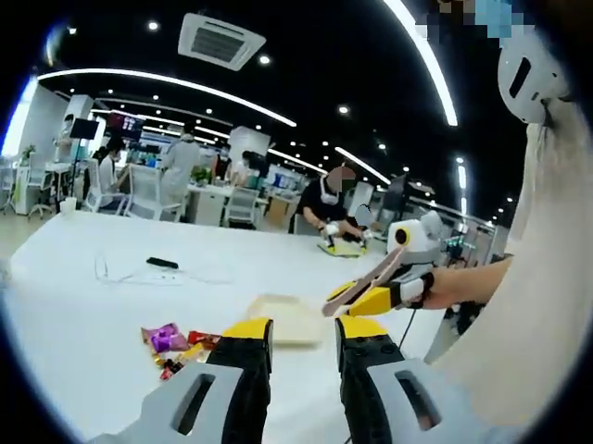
Question: In three-dimensional space, how far apart are point (x=316, y=183) and point (x=136, y=203)? (in m)
Answer: 1.74 m

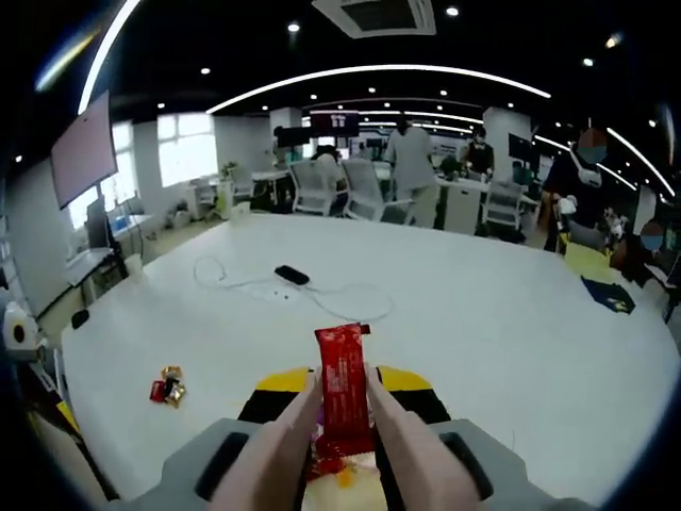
Question: In three-dimensional space, how far apart are point (x=447, y=174) and point (x=393, y=180)? (in m)
Answer: 1.04 m

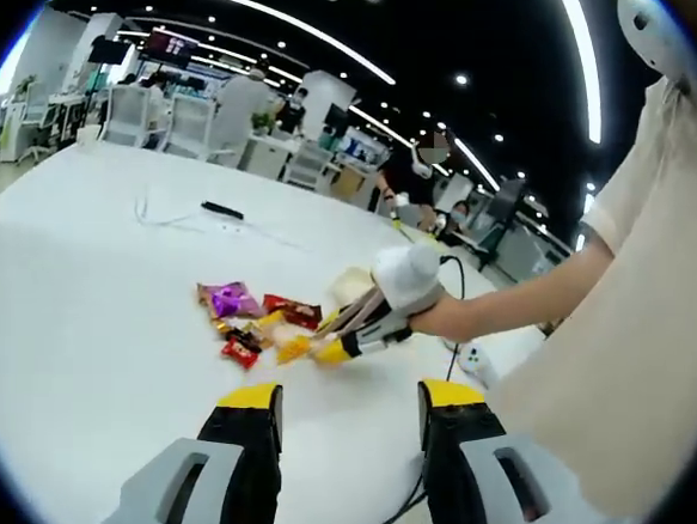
Question: In three-dimensional space, how far apart are point (x=456, y=326) and point (x=201, y=113)? (in m)
Answer: 1.80 m

